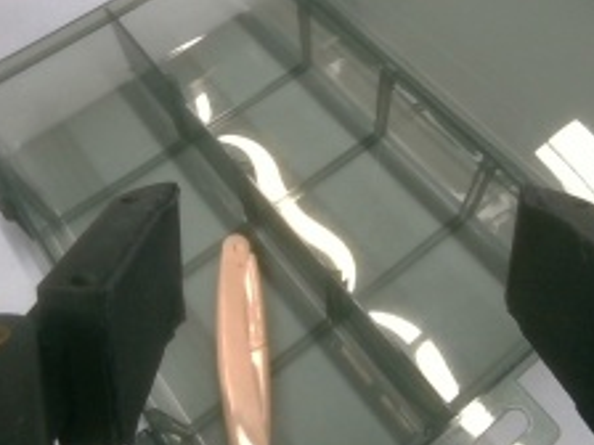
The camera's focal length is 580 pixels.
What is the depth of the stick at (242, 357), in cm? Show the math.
Physical size: about 1.6 cm
Edges: (219, 359), (269, 355)
Apparent size = sqrt((269 - 219)^2 + (359 - 355)^2) = 50 px
Distance from the camera = focal length * physical size / apparent size = 580 * 1.6 / 50 = 18.6 cm
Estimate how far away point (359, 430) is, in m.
0.184
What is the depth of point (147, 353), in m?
0.078
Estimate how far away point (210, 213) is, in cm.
22.5
